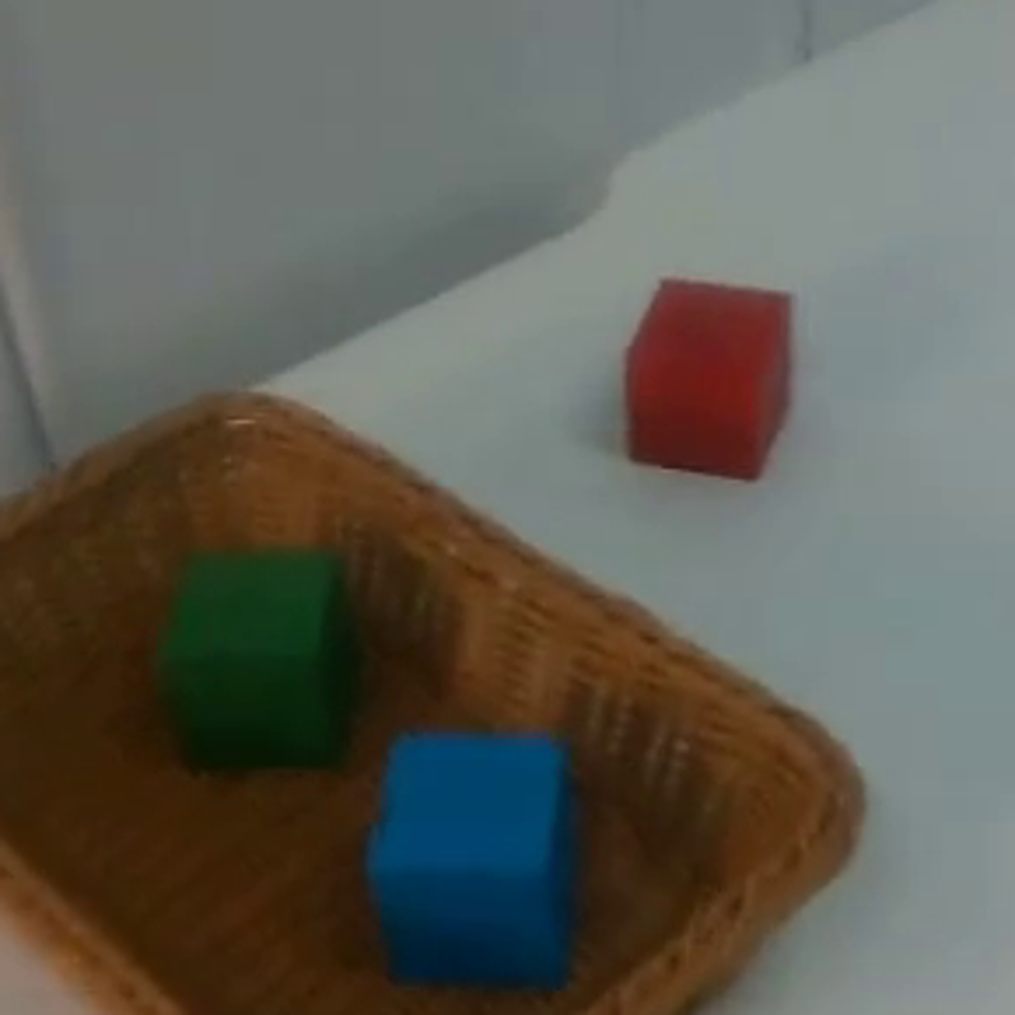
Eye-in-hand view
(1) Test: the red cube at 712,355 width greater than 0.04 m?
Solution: yep
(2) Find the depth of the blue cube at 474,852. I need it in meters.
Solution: around 0.567 m
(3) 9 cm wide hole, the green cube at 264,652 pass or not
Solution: yep
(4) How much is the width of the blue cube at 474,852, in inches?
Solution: around 2.2 in
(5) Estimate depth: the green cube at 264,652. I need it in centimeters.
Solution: around 63.4 cm
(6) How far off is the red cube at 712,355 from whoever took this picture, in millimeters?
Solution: around 743 mm
